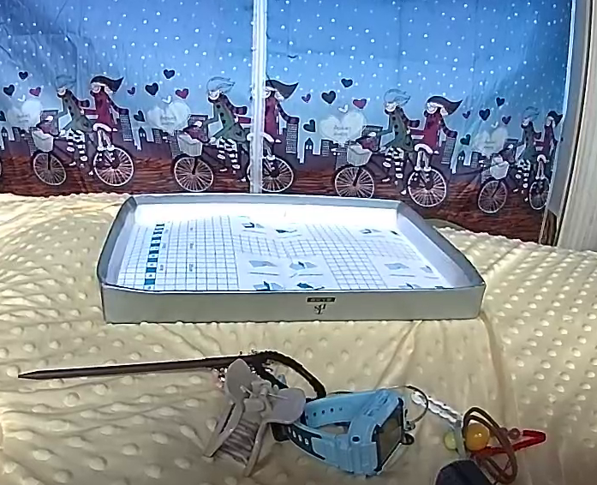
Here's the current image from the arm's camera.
depth to point column 346, row 105: 112.9 centimetres
point column 181, row 337 depth: 40.1 centimetres
camera-to-point column 538, row 89 distance: 116.8 centimetres
point column 48, row 34 z-depth: 105.4 centimetres
